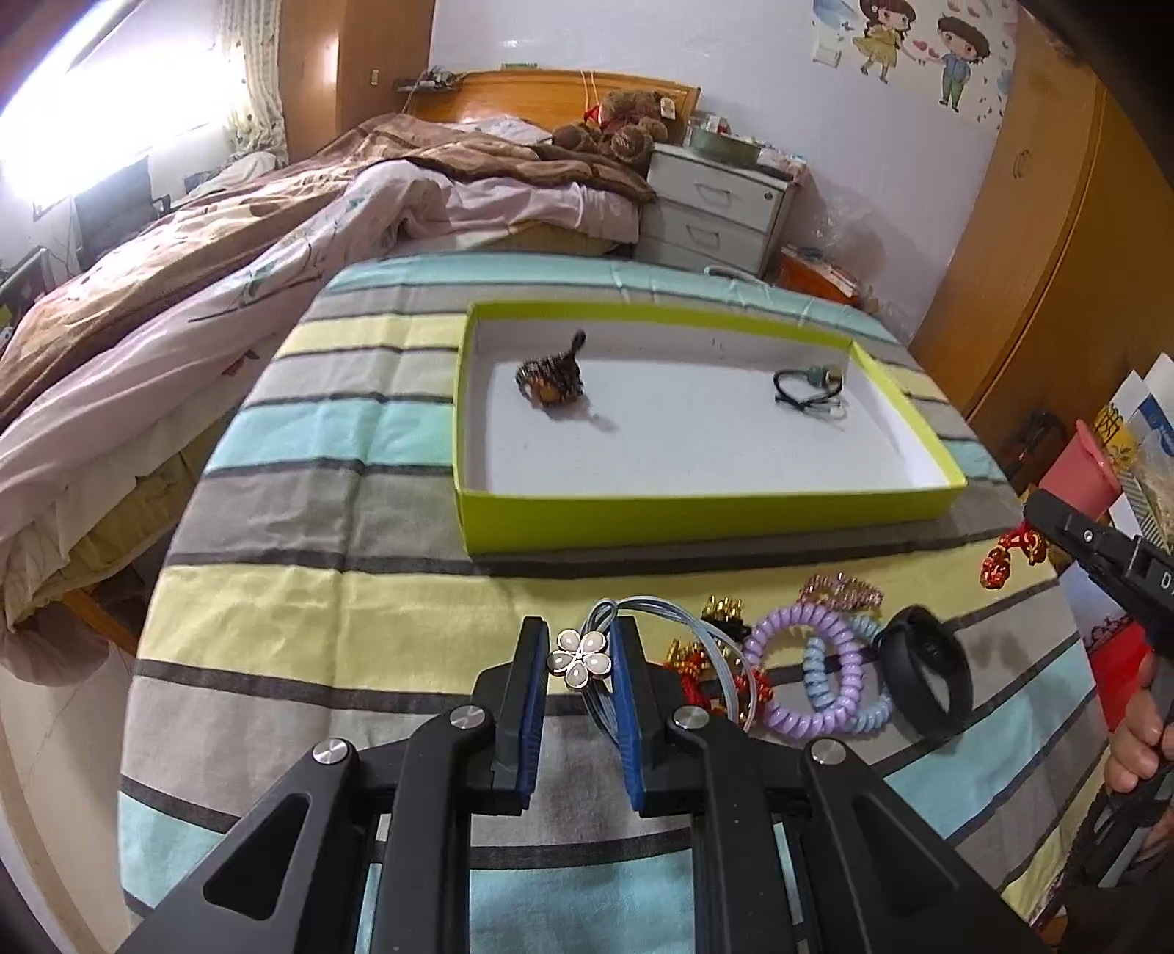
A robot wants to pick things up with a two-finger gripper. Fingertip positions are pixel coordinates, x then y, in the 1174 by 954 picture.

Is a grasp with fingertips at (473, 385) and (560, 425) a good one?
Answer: No

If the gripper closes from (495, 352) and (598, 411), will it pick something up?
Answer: Yes

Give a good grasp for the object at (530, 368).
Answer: [[502, 357], [596, 401]]

